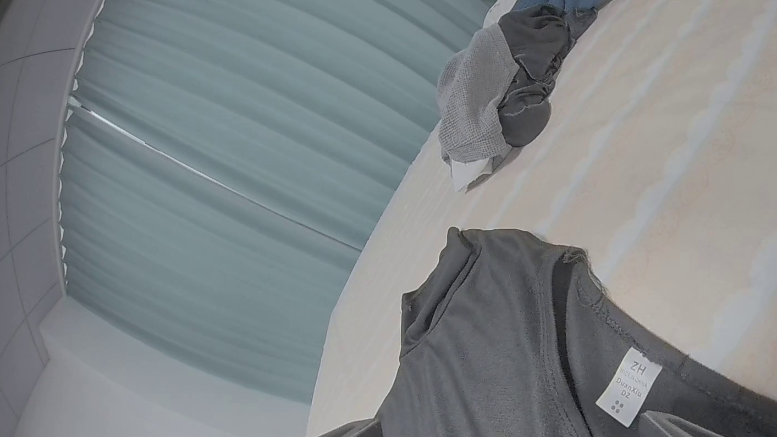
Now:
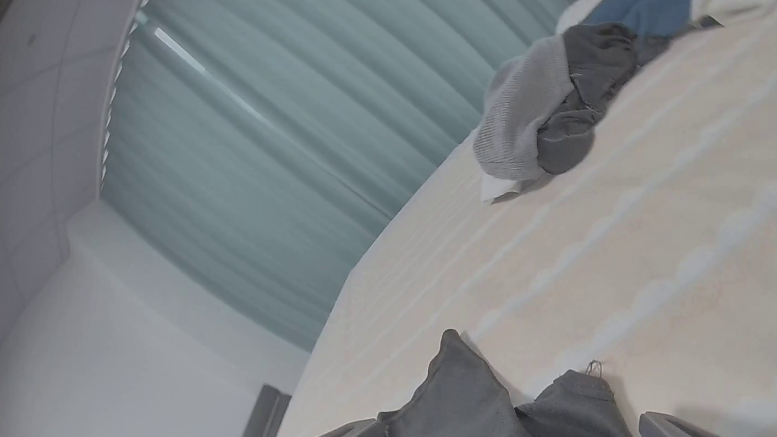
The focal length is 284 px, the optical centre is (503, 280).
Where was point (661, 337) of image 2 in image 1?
[671, 226]
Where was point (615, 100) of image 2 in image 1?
[559, 72]
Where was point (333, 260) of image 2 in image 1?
[313, 307]
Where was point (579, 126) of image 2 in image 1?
[534, 98]
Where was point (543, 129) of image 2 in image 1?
[502, 106]
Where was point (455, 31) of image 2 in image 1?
[386, 54]
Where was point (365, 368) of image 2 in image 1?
[377, 387]
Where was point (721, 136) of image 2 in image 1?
[665, 67]
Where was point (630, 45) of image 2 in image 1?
[561, 21]
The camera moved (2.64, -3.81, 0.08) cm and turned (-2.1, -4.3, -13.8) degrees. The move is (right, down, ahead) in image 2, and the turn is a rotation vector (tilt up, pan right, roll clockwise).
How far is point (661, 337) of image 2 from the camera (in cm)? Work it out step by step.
Same point in image 1: (671, 226)
Lens distortion: too large to triangulate
Depth ≈ 12.7 cm
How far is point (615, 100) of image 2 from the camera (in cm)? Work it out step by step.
Same point in image 1: (559, 72)
Lens distortion: too large to triangulate
Depth ≈ 31.0 cm
